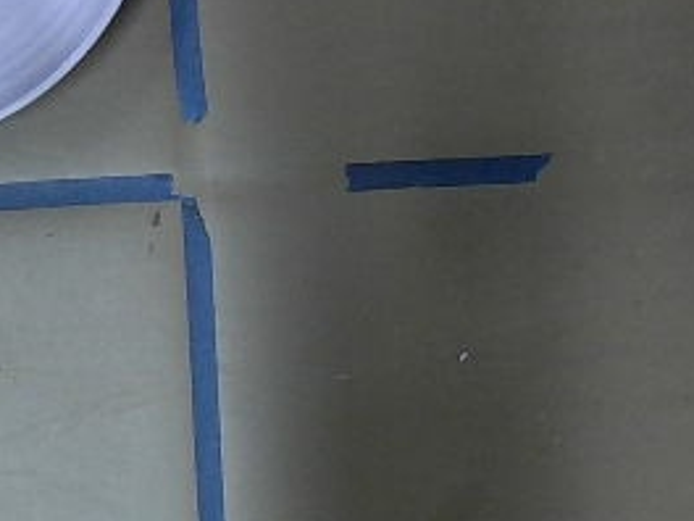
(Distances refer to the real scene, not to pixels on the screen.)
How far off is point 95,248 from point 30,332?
4.1cm

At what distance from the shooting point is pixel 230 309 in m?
0.452

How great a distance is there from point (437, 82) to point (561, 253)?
0.256 feet

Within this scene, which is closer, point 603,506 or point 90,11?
point 90,11

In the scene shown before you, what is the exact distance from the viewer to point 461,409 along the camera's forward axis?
461 millimetres

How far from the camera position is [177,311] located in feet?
1.480

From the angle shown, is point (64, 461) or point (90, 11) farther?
point (64, 461)

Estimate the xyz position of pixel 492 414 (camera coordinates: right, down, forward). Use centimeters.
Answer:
(5.5, 5.8, 46.2)

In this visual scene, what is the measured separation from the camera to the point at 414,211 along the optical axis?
1.479 feet

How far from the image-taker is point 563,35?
0.446m

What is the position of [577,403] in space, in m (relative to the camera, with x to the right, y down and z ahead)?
(0.086, 0.054, 0.463)

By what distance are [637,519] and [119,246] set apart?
0.727 ft

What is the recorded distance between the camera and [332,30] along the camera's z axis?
44.1cm

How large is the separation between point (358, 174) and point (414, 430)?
9.9 cm

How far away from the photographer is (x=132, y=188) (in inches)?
17.50

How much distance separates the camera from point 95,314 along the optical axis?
45.0 centimetres

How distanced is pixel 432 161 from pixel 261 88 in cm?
6.8

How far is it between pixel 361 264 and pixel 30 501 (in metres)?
0.156

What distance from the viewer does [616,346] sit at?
0.461m

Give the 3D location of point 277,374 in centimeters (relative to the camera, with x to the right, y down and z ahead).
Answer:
(-2.6, 4.3, 45.6)
